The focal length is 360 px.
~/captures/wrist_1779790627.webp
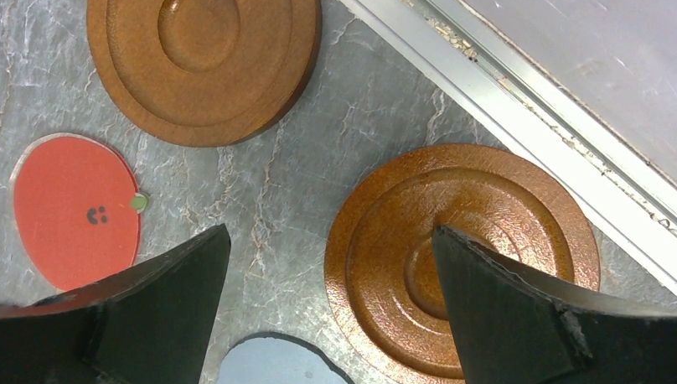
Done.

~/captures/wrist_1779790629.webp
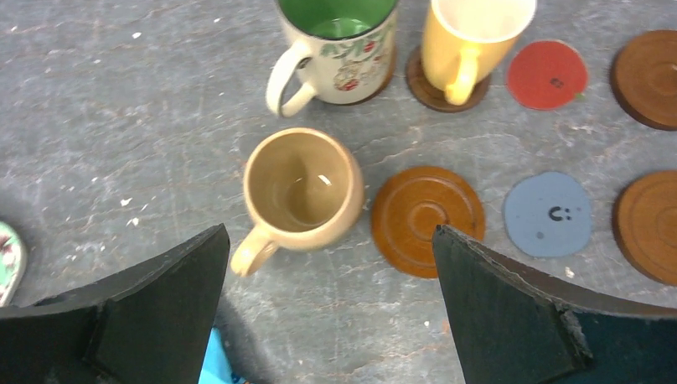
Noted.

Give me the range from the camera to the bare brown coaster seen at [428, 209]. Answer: 0.355 meters.
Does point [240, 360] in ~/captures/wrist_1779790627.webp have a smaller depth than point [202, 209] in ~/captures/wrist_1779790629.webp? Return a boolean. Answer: True
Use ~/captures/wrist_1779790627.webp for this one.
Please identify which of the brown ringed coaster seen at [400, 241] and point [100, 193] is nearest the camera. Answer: The brown ringed coaster seen at [400, 241].
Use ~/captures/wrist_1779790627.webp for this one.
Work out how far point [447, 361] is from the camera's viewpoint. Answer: 0.158 meters.
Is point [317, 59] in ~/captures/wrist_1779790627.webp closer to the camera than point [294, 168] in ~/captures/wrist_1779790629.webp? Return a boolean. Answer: True
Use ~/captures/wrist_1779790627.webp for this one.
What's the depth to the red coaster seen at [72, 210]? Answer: 0.189 meters.
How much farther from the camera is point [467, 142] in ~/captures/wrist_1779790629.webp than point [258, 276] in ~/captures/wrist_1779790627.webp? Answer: 0.198 meters.
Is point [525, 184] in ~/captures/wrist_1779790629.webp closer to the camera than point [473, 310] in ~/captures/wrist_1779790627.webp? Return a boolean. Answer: False
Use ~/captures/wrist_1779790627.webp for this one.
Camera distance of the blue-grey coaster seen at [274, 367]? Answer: 0.180 meters.
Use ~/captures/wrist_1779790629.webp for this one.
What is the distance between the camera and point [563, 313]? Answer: 0.066 meters.
